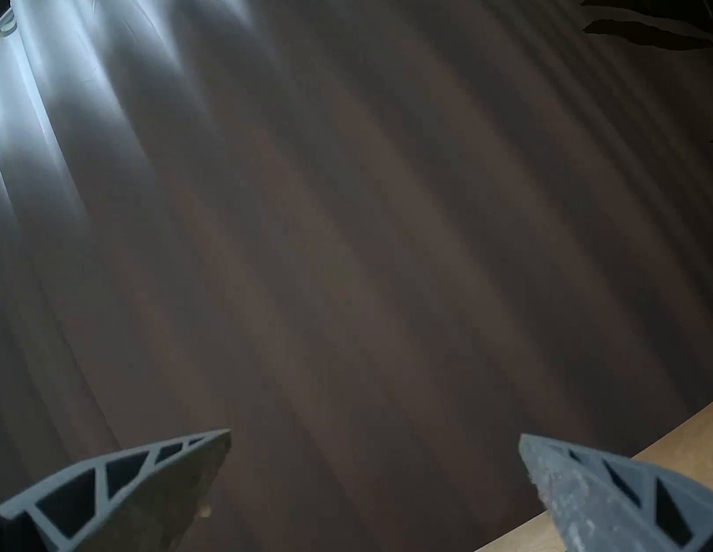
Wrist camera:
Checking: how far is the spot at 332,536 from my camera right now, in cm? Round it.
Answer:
92 cm
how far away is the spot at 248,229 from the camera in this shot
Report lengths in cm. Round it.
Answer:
104 cm
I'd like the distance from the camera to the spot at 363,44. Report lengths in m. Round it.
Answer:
1.05 m
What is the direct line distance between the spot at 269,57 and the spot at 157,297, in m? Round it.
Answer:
0.68 m
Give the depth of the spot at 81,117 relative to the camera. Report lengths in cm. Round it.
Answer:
123 cm
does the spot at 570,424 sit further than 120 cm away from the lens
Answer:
no
